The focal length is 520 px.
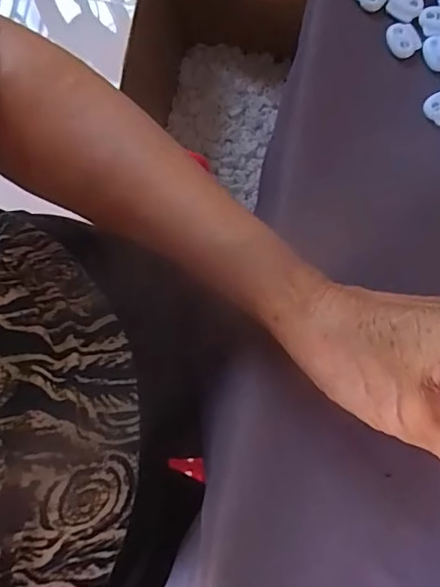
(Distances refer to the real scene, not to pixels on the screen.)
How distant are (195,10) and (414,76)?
0.564 metres

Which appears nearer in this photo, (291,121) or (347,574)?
(347,574)

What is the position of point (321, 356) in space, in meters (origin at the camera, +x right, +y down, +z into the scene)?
(0.045, 0.027, 0.225)

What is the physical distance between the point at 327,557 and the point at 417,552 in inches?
1.81

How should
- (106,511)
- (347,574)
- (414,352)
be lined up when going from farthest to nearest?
(106,511) > (347,574) > (414,352)

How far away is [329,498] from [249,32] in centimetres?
74.5

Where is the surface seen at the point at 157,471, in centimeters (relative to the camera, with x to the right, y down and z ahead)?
(-5.0, 14.7, 45.1)

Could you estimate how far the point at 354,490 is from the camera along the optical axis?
27.6 centimetres

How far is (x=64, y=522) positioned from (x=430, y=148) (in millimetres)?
291

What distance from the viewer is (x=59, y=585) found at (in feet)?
0.945

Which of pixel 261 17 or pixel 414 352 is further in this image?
pixel 261 17

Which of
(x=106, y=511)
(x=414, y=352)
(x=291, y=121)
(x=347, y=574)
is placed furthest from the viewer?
(x=291, y=121)

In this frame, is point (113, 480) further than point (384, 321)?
Yes

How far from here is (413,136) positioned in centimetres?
30.7

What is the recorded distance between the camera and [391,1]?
0.314 metres

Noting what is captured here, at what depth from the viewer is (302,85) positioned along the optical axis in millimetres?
333

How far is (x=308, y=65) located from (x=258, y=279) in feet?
0.581

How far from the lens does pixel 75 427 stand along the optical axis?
0.293m

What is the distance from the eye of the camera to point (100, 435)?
0.307 meters

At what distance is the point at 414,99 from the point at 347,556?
262 mm

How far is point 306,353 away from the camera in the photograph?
0.749 feet

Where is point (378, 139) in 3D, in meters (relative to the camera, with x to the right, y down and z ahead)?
(0.099, -0.096, 0.314)

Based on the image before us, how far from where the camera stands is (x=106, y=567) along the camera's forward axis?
31.1 cm
